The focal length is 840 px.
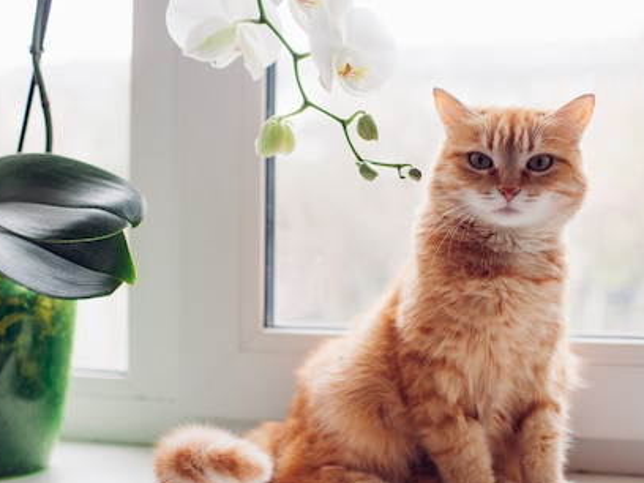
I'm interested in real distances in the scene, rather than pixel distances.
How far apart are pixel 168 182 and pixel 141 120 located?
0.10 m

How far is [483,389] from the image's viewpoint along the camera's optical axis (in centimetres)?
95

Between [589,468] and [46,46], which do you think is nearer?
[589,468]

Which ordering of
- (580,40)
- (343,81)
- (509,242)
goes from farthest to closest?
(580,40) → (509,242) → (343,81)

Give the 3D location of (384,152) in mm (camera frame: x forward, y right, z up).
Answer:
(1219, 91, 130)

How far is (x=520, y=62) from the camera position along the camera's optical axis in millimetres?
1173

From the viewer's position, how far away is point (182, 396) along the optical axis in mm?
1238

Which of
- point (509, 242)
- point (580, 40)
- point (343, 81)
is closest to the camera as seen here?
point (343, 81)

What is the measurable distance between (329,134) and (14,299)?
0.49 m

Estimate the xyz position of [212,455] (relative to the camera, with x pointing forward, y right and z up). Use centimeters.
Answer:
(92, -12, -23)

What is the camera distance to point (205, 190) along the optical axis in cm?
122

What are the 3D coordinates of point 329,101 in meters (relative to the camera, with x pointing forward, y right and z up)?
(1.22, 0.01, 0.20)

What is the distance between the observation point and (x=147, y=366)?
49.4 inches

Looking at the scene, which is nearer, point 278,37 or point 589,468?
point 278,37

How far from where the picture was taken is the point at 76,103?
4.44 ft

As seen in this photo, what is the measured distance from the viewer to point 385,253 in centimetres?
124

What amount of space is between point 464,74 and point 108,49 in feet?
1.83

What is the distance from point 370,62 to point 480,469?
46 cm

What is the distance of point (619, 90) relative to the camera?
1.13 m

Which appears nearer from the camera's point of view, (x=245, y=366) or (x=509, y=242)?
(x=509, y=242)

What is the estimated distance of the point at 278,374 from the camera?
1.21m

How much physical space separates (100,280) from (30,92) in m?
0.31

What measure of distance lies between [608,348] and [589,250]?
148 millimetres
